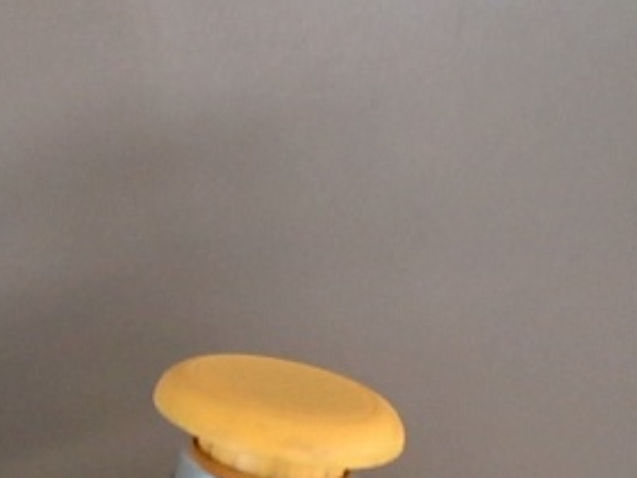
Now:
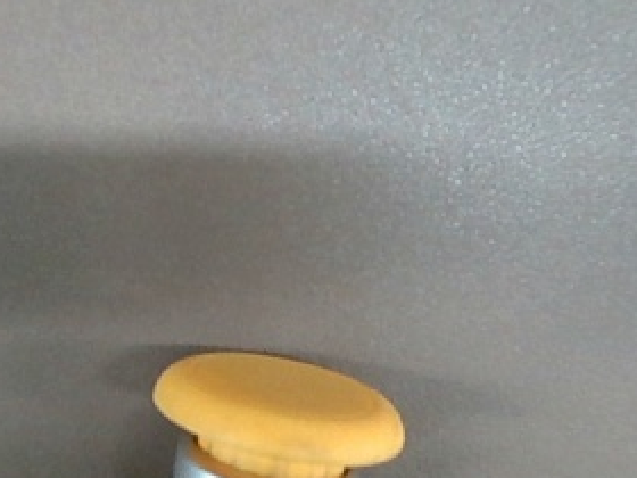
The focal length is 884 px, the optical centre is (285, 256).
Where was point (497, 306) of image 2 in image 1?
[471, 8]
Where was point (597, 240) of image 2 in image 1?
out of view
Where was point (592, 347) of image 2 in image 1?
[509, 13]
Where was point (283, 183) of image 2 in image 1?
out of view
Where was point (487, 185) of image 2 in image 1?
out of view
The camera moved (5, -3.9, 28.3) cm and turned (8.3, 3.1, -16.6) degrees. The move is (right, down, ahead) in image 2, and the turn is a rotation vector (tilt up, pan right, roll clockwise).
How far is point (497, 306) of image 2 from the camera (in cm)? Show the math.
In image 1: (471, 8)
Lens distortion: small
With the camera's turn undone = (471, 8) rotated by (-8.3, -3.1, 16.6) degrees = (461, 196)
Shift in y = 196 - 306 = -110 px
Pixels from centre = 196 - 256 = -60 px
Depth = (focal length · move down - pixels from centre · move ahead) / shift = (884 · (-3.9) - (-60) · 28.3) / (-110) = (-3447.6 - (-1698)) / (-110) = -1749.6 / (-110) = 15.9 cm
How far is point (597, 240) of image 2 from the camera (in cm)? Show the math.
In image 1: out of view, so can't triangulate
Depth ≈ 15.6 cm
